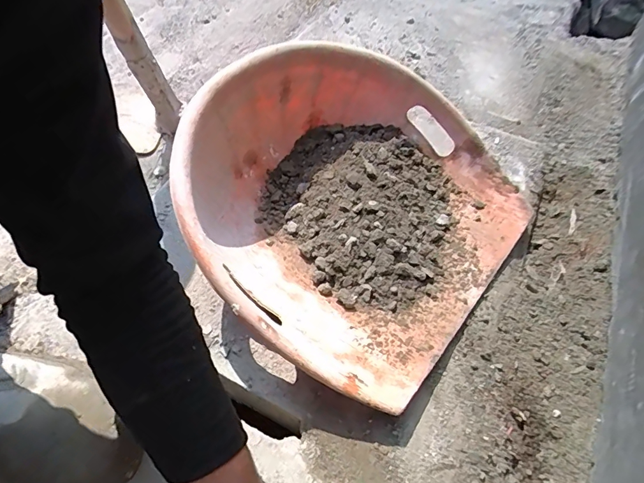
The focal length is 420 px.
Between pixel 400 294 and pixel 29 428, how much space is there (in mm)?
404

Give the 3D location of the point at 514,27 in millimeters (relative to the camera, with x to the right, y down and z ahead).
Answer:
(460, -513, 1014)

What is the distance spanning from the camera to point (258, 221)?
1.894 feet

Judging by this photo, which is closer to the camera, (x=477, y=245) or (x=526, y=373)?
(x=526, y=373)

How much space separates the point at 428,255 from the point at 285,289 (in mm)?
197

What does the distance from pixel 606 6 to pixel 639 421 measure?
147.9 centimetres

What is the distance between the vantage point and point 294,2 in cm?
107.0

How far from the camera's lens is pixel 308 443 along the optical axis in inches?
17.02

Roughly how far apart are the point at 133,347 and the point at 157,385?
0.034 m

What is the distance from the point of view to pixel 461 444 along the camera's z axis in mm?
437

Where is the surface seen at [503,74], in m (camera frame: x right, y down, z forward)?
(0.361, -0.332, 0.843)

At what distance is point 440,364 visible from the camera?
0.486 m

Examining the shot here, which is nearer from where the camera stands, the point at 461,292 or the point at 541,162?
the point at 461,292

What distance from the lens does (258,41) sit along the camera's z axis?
952 mm

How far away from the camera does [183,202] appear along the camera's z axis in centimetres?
41.5

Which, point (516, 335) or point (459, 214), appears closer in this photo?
point (516, 335)

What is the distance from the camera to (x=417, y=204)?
1.933 feet

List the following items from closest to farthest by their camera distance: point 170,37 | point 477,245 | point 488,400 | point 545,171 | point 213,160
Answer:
point 488,400, point 213,160, point 477,245, point 545,171, point 170,37

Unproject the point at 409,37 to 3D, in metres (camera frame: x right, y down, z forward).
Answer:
(0.194, -0.456, 0.941)

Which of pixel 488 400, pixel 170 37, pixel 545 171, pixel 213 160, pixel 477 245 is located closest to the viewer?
pixel 488 400

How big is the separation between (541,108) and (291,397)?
0.733m

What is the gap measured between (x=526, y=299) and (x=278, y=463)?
0.374 m

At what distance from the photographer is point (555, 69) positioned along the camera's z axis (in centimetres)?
91.7
